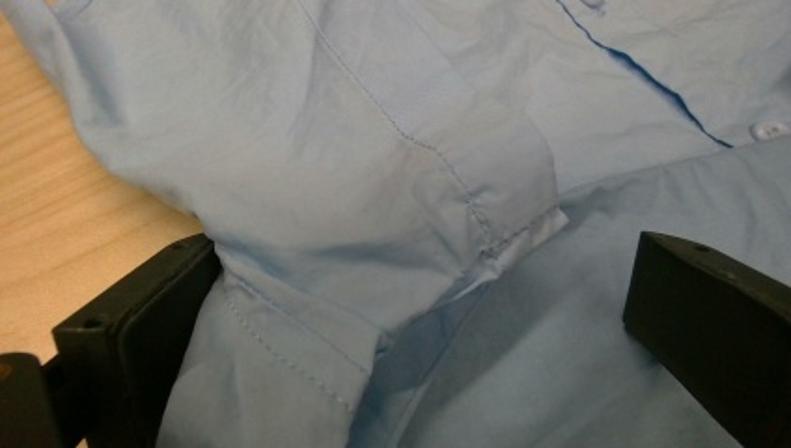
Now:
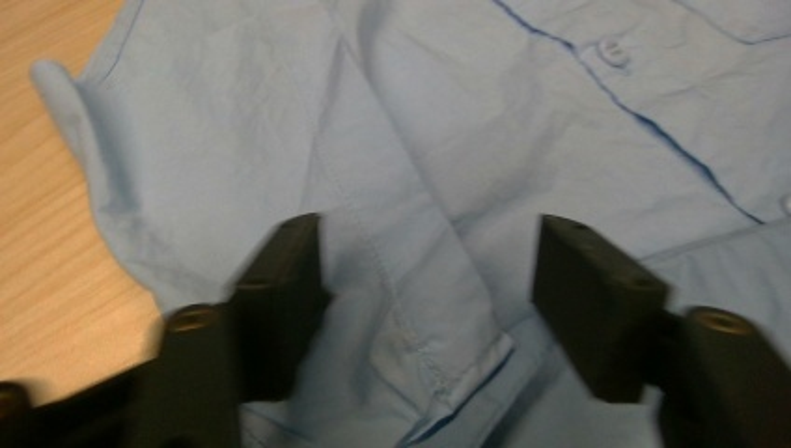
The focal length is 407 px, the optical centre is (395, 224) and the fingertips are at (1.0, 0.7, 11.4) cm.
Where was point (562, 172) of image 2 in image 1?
[536, 96]
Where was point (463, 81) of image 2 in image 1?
[440, 12]
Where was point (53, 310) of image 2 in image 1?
out of view
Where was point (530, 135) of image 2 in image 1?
[506, 59]
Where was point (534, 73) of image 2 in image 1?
[510, 7]
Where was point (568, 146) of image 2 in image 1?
[542, 72]
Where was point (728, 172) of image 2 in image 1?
[699, 101]
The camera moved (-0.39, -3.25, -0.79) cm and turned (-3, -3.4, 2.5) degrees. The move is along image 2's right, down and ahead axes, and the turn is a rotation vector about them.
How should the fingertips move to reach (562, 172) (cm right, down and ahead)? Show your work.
Same point in image 1: (536, 96)
Lens distortion: small
Without the rotation = (536, 96) rotated by (3, 3.4, -2.5) degrees = (560, 62)
Shift in y = 62 - 172 = -110 px
Pixels from centre = 62 - 224 = -162 px
Depth = (focal length * move down - pixels from centre * move ahead) / shift = (407 * (-3.25) - (-162) * (-0.79)) / (-110) = (-1322.75 - 127.98) / (-110) = -1450.73 / (-110) = 13.2 cm
Right of the camera = (x - centre x) * depth / focal length = (562 - 395) * 13.2 / 407 = 5.4 cm
Down from the camera = (y - centre y) * depth / focal length = (172 - 224) * 13.2 / 407 = -1.7 cm
Offset = (right, down, depth) - fingertips = (5.4, -1.7, 13.2) - (1.0, 0.7, 11.4) = (4.4, -2.4, 1.8) cm
Would closing now pinch that exact spot? no
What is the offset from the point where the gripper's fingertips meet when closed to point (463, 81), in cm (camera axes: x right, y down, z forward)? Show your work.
Same point in image 1: (440, 12)
Lens distortion: small
Without the rotation = (440, 12) rotated by (3, 3.4, -2.5) degrees = (456, -20)
Shift in y = -20 - 81 = -101 px
Pixels from centre = -20 - 224 = -244 px
Depth = (focal length * move down - pixels from centre * move ahead) / shift = (407 * (-3.25) - (-244) * (-0.79)) / (-101) = (-1322.75 - 192.76) / (-101) = -1515.51 / (-101) = 15.0 cm
Right of the camera = (x - centre x) * depth / focal length = (463 - 395) * 15.0 / 407 = 2.5 cm
Down from the camera = (y - centre y) * depth / focal length = (81 - 224) * 15.0 / 407 = -5.3 cm
Offset = (right, down, depth) - fingertips = (2.5, -5.3, 15.0) - (1.0, 0.7, 11.4) = (1.5, -6.0, 3.6) cm
Would closing now pinch that exact spot? no
